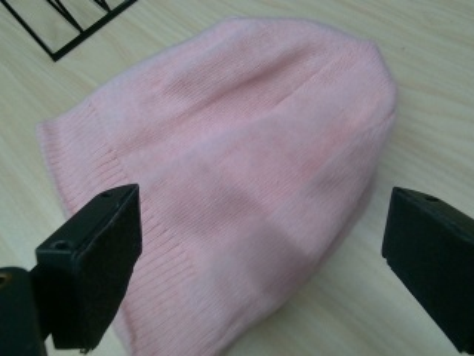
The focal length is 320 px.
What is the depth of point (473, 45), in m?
0.218
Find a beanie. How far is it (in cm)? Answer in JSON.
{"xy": [236, 165], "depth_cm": 17.9}
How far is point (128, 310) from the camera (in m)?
0.172
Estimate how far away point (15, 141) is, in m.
0.249
